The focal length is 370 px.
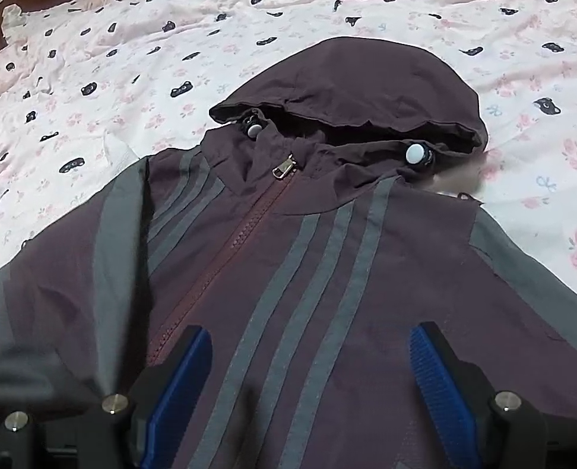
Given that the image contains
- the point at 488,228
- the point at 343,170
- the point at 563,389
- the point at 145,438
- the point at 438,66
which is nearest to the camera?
the point at 145,438

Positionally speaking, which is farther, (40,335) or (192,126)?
(192,126)

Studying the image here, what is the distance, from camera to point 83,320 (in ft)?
0.596

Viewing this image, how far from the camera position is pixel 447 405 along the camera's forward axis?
79 millimetres

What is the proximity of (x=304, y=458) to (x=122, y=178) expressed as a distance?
23.5cm

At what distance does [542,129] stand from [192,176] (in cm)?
29.0

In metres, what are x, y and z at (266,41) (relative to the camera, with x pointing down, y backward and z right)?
(-0.287, -0.486, -0.037)

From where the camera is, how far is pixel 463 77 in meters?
0.321

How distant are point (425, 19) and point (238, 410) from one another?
52.2 centimetres

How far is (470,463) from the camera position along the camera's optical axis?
6.0 centimetres

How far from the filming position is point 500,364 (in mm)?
138

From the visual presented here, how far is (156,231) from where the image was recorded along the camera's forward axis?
22.6cm

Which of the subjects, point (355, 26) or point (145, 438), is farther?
point (355, 26)

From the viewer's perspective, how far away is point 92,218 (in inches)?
9.07

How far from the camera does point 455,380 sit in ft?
0.267

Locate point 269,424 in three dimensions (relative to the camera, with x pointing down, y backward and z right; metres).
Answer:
(0.081, -0.140, -0.009)

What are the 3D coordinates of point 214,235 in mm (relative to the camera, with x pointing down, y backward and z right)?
(1, -215, -44)

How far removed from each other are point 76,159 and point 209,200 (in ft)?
0.803

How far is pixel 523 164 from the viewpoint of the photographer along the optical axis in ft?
0.736

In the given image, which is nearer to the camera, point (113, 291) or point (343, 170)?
point (113, 291)

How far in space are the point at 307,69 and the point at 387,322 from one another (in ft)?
0.760

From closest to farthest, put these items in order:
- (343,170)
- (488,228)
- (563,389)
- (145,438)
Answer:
(145,438), (563,389), (488,228), (343,170)

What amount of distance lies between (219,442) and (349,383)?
6.4cm
